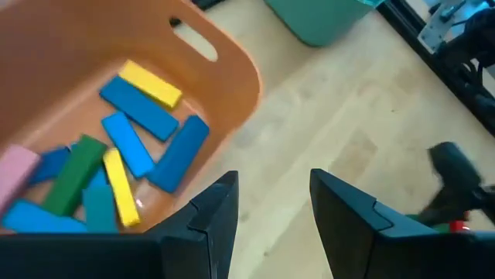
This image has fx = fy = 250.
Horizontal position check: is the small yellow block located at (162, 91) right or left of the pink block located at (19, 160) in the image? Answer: right
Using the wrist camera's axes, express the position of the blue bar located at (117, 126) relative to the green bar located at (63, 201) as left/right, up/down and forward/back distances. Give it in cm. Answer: 2.6 centimetres right, 6.9 centimetres up, 4.5 centimetres forward
